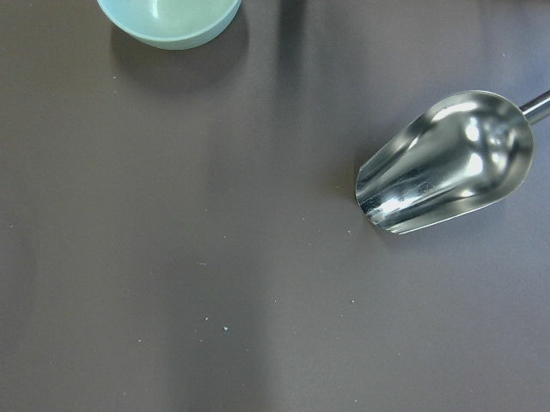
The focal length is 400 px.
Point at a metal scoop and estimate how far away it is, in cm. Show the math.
Position in the image: (462, 156)
Edges: (439, 102), (474, 210)
Size in pixels = sqrt((474 - 439)^2 + (210 - 102)^2) = 114 px
Actual size: about 9.8 cm
Distance from the camera = focal length * actual size / size in pixels = 400 * 9.8 / 114 = 34.4 cm
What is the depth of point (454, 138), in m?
0.344
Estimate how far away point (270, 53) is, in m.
0.384
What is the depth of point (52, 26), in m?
0.391
